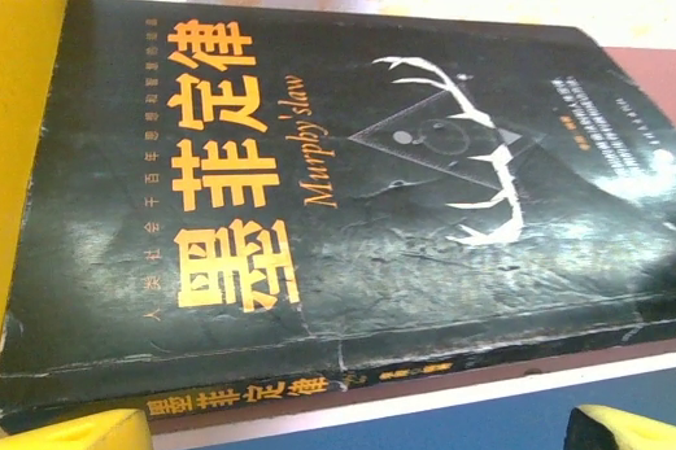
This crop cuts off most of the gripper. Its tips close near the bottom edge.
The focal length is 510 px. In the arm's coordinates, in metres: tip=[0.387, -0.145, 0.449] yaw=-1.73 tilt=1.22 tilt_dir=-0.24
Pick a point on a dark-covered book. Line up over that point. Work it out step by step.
Dark-covered book: pixel (288, 204)
Going straight down, the gripper lands at: (348, 442)
Offset right in the image ≈ -0.017 m
Offset up in the image ≈ 0.058 m
Image right, in the arm's axes = (cos(yaw), sin(yaw)) = (cos(-1.73), sin(-1.73)) = (-0.159, -0.987)
Image up, in the arm's axes = (-sin(yaw), cos(yaw)) = (0.987, -0.159)
Move = offset right × image right + offset up × image up = -0.017 × (-0.159, -0.987) + 0.058 × (0.987, -0.159) = (0.060, 0.008) m
Goal = tip + move = (0.387, -0.145) + (0.060, 0.008) = (0.447, -0.137) m
Length of the move = √(0.060² + 0.008²) = 0.061 m
Lined up before moving (within 0.02 m)? 0.061 ≥ 0.02, so no
